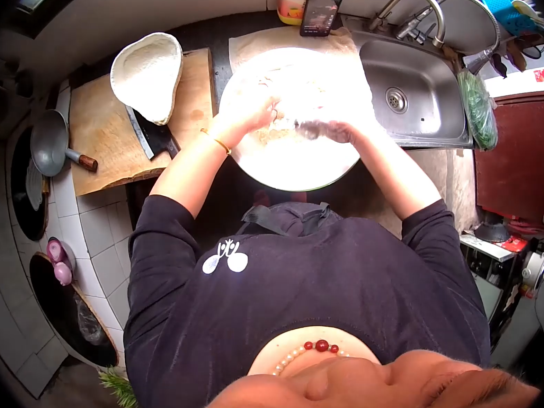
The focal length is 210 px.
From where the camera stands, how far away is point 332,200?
4.388ft

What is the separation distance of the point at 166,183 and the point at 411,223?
36.9 cm

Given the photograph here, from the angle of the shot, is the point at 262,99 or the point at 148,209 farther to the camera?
the point at 262,99

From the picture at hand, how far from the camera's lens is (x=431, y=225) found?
9.95 inches

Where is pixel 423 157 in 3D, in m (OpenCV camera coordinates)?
(1.207, -0.370, 1.355)

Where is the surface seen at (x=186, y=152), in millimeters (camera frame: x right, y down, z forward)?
(-121, -73, 279)

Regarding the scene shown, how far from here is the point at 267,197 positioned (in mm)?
1261

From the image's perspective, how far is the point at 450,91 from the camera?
530 millimetres

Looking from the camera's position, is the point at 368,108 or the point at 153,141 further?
the point at 368,108

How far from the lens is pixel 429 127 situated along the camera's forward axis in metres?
0.641

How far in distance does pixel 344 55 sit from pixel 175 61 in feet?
1.311

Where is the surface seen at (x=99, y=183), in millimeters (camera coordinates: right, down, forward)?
(-457, -54, 427)

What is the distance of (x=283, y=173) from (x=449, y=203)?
6.272 ft

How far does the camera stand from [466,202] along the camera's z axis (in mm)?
1417

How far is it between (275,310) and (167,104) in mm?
400

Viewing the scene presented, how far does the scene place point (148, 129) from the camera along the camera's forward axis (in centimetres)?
40.6

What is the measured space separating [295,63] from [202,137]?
271 millimetres

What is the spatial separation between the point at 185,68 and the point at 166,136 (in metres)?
0.166

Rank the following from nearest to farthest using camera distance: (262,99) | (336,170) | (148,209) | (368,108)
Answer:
(148,209), (262,99), (336,170), (368,108)

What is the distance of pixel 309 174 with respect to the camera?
401 mm

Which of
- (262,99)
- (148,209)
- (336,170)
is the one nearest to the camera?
(148,209)

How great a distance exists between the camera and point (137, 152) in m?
0.421
